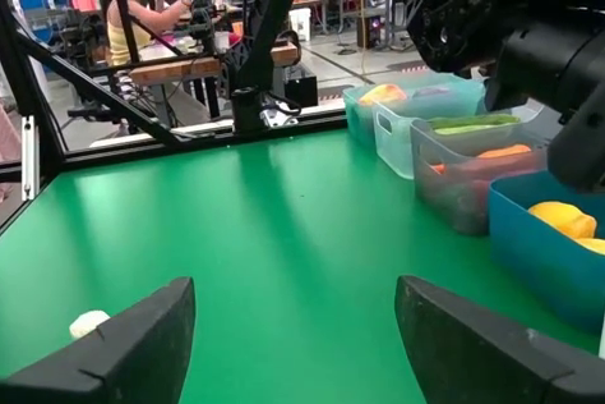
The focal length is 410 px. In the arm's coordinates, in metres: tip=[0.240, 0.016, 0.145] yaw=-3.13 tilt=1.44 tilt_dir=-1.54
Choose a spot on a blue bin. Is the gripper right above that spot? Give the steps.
Blue bin: at (553, 249)
Where the gripper would land: below the image
Error right in the image ≈ 0.184 m
Error up in the image ≈ 0.155 m
Image right, in the arm's axes = (cos(yaw), sin(yaw)) = (cos(-3.13), sin(-3.13)) = (-1.000, -0.012)
Image up, in the arm's axes = (-sin(yaw), cos(yaw)) = (0.012, -1.000)
Move = error right × image right + error up × image up = 0.184 × (-1.000, -0.012) + 0.155 × (0.012, -1.000) = (-0.182, -0.157) m
Goal = tip + move = (0.240, 0.016) + (-0.182, -0.157) = (0.058, -0.141) m
Distance to move = √((-0.182)² + (-0.157)²) = 0.240 m
Lined up (within 0.02 m)? 0.240 ≥ 0.02, so no
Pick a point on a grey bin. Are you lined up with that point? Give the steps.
Grey bin: at (470, 179)
Where the gripper would land: below the image
Error right in the image ≈ 0.175 m
Error up in the image ≈ 0.262 m
Image right, in the arm's axes = (cos(yaw), sin(yaw)) = (cos(-3.13), sin(-3.13)) = (-1.000, -0.012)
Image up, in the arm's axes = (-sin(yaw), cos(yaw)) = (0.012, -1.000)
Move = error right × image right + error up × image up = 0.175 × (-1.000, -0.012) + 0.262 × (0.012, -1.000) = (-0.172, -0.264) m
Goal = tip + move = (0.240, 0.016) + (-0.172, -0.264) = (0.068, -0.248) m
Distance to move = √((-0.172)² + (-0.264)²) = 0.315 m
Lined up (within 0.02 m)? 0.315 ≥ 0.02, so no
